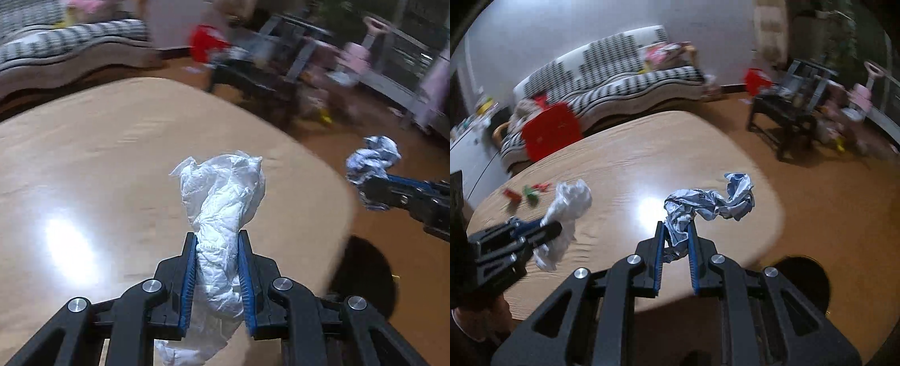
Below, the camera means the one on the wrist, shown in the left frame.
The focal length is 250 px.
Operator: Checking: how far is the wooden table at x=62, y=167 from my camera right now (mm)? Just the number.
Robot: 267
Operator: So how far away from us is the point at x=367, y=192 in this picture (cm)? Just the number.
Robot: 16.6
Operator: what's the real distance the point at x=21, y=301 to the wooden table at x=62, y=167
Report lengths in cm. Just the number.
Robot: 18.0
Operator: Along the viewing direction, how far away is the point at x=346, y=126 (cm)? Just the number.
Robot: 163.1
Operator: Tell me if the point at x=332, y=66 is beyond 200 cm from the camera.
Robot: no
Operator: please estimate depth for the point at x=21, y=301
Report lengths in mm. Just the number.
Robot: 142
